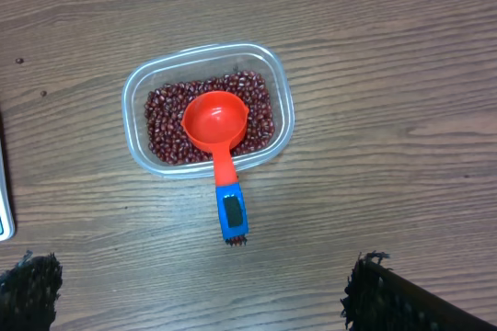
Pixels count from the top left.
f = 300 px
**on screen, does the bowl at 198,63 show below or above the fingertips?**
above

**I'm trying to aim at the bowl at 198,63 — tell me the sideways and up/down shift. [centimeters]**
1.1 cm to the left and 3.9 cm up

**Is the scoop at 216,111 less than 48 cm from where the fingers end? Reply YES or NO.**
YES

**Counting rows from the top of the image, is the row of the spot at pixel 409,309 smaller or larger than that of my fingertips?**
larger

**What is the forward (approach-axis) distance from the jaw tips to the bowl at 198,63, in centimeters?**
approximately 23.6 cm

